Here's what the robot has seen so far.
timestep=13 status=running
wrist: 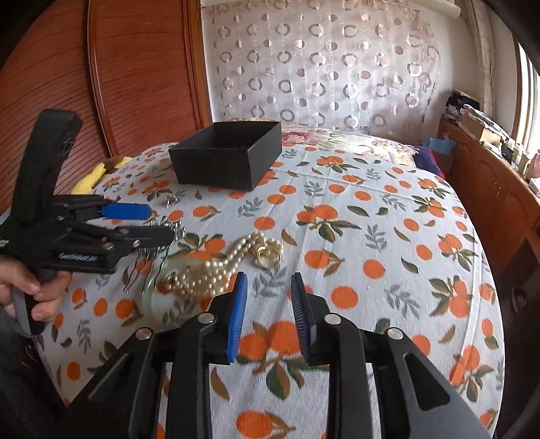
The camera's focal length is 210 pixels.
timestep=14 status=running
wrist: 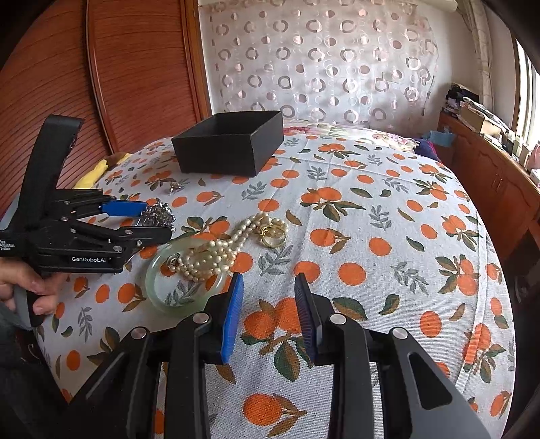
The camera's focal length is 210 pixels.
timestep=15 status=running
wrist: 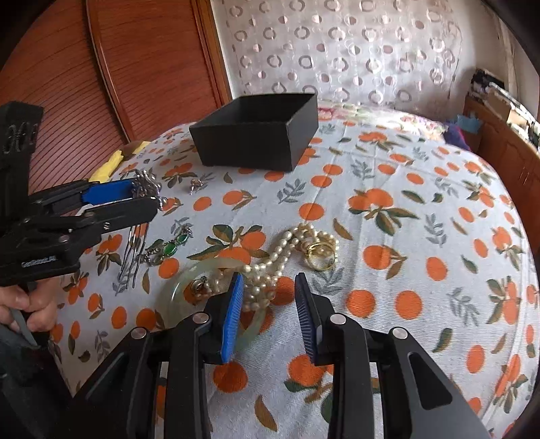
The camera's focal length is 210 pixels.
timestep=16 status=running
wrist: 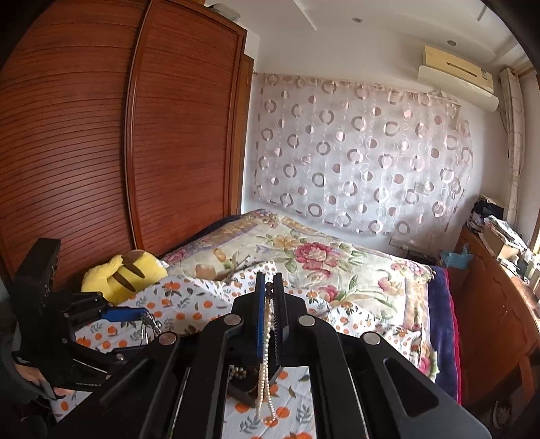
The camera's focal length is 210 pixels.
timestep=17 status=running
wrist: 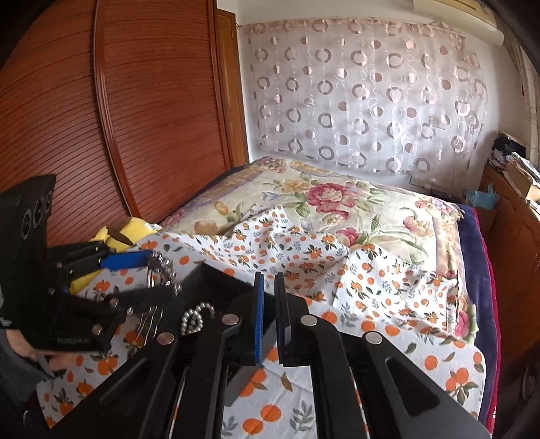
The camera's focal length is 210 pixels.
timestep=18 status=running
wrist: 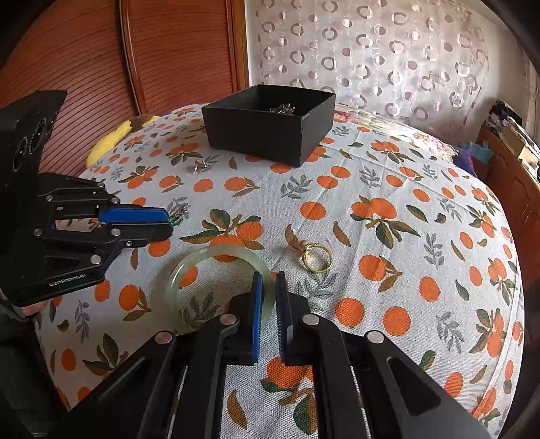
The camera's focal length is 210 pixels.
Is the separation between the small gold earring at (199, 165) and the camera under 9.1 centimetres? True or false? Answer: false
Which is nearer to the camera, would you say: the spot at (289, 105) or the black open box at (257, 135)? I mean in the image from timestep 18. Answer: Looks like the black open box at (257, 135).
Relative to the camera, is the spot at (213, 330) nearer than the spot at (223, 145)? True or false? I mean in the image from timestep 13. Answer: true
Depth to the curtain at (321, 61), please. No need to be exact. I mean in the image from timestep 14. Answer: The depth is 145 centimetres.
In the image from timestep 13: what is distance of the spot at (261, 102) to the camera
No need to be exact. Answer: The depth is 192 centimetres.
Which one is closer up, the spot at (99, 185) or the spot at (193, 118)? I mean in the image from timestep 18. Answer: The spot at (99, 185) is in front.
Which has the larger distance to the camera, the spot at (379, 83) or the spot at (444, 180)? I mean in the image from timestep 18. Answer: The spot at (379, 83), by depth.
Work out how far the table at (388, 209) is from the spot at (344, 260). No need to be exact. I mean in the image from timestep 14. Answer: Looks like 9 centimetres.
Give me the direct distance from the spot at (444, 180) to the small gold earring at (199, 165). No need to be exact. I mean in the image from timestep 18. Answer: Close to 31 centimetres.
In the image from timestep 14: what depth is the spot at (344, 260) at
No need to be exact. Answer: About 16 centimetres from the camera.
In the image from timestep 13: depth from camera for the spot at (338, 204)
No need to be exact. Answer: 23 centimetres, roughly.
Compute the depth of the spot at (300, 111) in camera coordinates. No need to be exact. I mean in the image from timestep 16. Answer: I'd estimate 187 centimetres.
